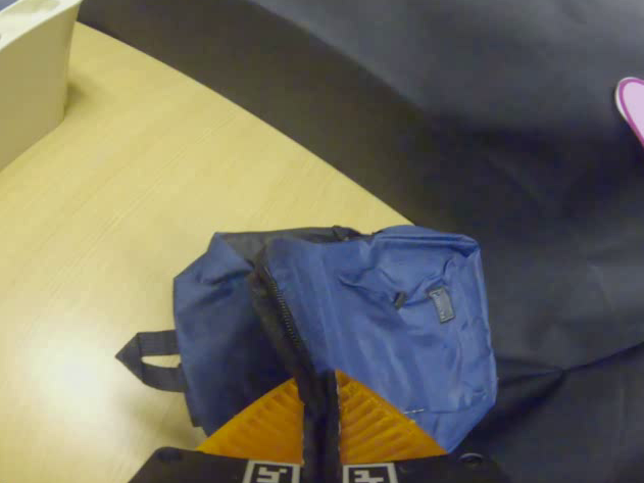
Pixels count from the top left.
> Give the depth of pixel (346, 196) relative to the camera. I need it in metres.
approx. 0.487 m
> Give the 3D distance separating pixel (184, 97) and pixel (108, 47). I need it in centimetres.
approx. 22.9 cm
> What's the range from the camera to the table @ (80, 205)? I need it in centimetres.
approx. 29.2 cm
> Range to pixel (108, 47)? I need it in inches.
approx. 16.2 in
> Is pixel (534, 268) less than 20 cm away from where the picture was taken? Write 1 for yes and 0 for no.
0
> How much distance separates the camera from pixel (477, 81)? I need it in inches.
approx. 11.9 in
